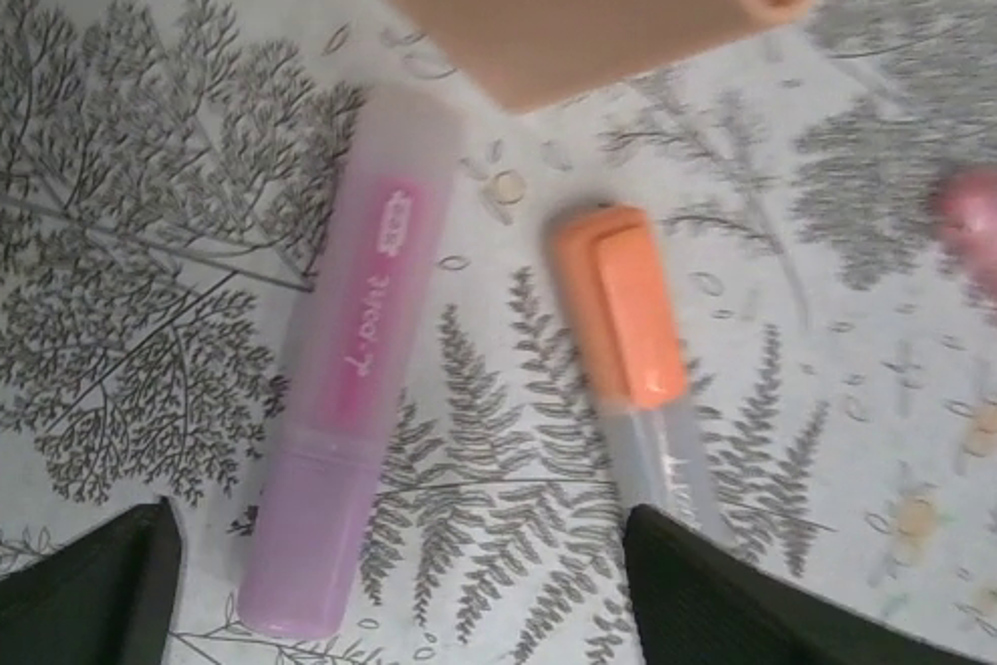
Is the purple highlighter at 407,138 less than 0.5 in wide?
Answer:
No
Consider the orange highlighter at 609,269. Is the purple highlighter at 407,138 to its right or its left in the image?
Answer:
Left
In this photo, would you say the purple highlighter at 407,138 is down or up from the orange highlighter at 609,269?
Answer:
Up
